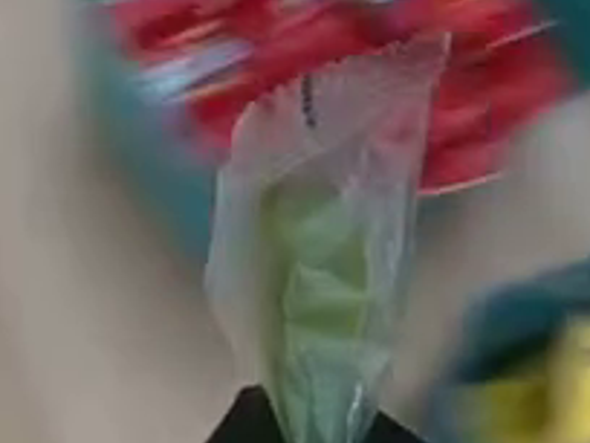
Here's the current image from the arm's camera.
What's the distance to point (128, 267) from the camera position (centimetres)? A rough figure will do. 35 centimetres
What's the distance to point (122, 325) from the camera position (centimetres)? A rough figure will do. 34 centimetres
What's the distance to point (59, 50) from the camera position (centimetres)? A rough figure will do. 39 centimetres
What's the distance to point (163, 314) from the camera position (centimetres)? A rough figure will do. 34 centimetres
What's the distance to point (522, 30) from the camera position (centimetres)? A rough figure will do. 35 centimetres
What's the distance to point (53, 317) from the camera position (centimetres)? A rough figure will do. 33 centimetres
